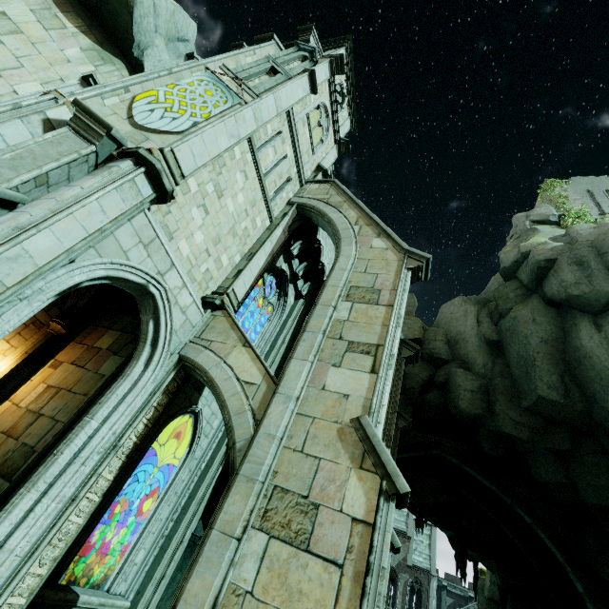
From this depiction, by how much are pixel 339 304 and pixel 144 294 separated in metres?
4.80

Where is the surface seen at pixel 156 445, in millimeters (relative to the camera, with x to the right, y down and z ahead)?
(-5304, 5065, 10914)

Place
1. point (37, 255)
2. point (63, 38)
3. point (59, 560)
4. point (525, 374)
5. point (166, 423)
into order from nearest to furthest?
point (37, 255), point (59, 560), point (166, 423), point (63, 38), point (525, 374)

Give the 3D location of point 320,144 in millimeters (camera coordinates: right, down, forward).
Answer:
(856, -8738, 16594)

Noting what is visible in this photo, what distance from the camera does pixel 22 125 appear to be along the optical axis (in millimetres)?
5457

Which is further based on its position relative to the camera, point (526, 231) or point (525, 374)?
point (526, 231)

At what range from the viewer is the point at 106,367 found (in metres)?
9.05

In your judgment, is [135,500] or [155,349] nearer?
[155,349]

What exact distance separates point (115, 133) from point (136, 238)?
2015 millimetres

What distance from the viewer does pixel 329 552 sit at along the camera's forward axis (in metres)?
4.42

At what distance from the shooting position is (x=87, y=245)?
5539mm

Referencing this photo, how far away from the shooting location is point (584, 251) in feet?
45.0

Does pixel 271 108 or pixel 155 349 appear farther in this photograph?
pixel 271 108

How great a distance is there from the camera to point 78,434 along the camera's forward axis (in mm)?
6094

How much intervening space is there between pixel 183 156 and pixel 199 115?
1819mm

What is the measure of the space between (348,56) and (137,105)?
19467 millimetres

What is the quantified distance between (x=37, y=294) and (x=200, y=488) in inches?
296

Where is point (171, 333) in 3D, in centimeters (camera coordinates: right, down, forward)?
(-332, 72, 761)

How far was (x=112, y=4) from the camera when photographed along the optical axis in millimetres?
10930

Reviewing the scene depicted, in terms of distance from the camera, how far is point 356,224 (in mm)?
11180

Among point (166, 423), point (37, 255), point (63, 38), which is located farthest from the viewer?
point (63, 38)

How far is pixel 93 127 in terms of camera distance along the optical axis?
5805 mm

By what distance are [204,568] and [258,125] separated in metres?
11.2
